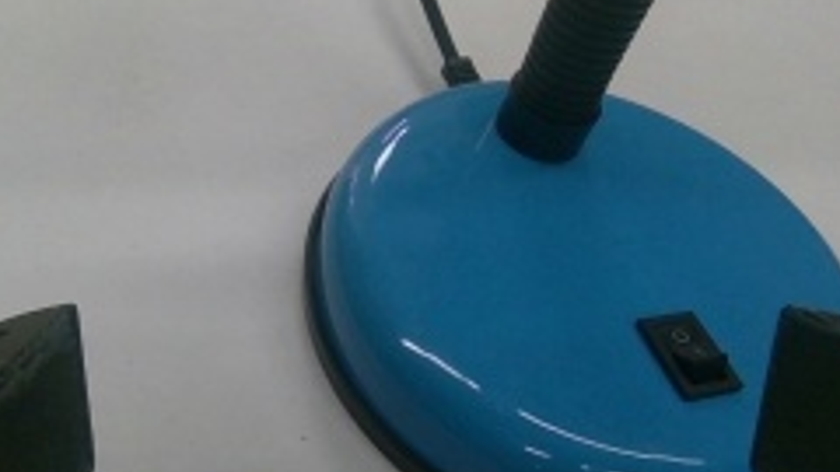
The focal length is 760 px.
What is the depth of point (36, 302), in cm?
17.5
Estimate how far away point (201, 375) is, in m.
0.169
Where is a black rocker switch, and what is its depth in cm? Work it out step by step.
Location: (691, 354)
Edges: (666, 317), (714, 394)
Size in pixels = sqrt((714 - 666)^2 + (394 - 317)^2) = 91 px
Real size ≈ 1.9 cm
Depth = focal length * real size / size in pixels = 760 * 1.9 / 91 = 15.9 cm
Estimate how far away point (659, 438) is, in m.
0.150
